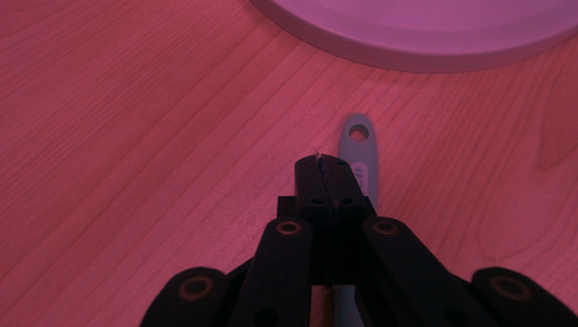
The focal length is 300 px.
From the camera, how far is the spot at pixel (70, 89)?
Estimated at 0.13 metres.
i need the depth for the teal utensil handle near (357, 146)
Maybe 0.12 metres.
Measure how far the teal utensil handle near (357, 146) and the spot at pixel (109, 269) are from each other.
The distance is about 0.11 metres.
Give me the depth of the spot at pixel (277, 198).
That's 0.11 metres.
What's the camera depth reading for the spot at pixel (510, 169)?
It's roughly 0.11 metres from the lens.
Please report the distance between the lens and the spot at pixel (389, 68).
It's about 0.13 metres away.
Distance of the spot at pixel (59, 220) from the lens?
It's roughly 0.12 metres from the lens.
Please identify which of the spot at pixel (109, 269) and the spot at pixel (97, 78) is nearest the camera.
It's the spot at pixel (109, 269).
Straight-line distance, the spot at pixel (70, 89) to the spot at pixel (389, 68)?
0.14 metres or so.
